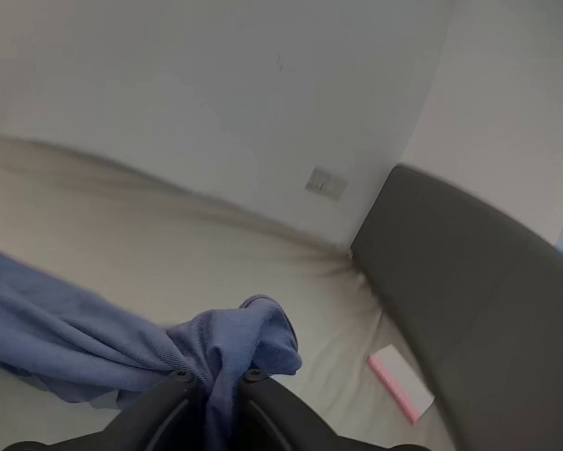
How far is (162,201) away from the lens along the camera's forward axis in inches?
33.66

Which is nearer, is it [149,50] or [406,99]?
[149,50]

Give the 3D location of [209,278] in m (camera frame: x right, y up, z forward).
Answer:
(-0.171, -0.127, 0.596)

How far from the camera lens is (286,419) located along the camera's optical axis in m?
0.062

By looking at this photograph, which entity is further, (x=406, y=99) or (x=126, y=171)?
(x=406, y=99)

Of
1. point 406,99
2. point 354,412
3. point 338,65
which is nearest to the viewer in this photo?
point 354,412

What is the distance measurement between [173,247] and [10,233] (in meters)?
0.424

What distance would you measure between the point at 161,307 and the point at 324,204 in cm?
92.1

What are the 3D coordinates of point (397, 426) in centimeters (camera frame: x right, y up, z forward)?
(27.9, -41.3, 42.3)

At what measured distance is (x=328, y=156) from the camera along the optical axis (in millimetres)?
1131

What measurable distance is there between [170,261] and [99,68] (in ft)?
3.050

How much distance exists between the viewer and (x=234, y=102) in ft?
3.206

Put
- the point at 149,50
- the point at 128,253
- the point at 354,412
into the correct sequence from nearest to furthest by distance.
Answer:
the point at 354,412 → the point at 128,253 → the point at 149,50

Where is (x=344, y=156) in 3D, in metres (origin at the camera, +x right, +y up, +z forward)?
(0.291, 0.309, 1.143)

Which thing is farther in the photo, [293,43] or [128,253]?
[293,43]

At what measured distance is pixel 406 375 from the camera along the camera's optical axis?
592 millimetres

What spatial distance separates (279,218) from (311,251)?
24.1cm

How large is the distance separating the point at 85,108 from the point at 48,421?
1.174 meters

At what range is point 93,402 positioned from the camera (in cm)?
21.0

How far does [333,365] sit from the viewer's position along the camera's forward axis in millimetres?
521

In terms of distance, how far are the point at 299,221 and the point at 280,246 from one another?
11.71 inches

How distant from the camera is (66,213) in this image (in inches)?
20.88

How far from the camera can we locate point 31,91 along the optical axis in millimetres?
722
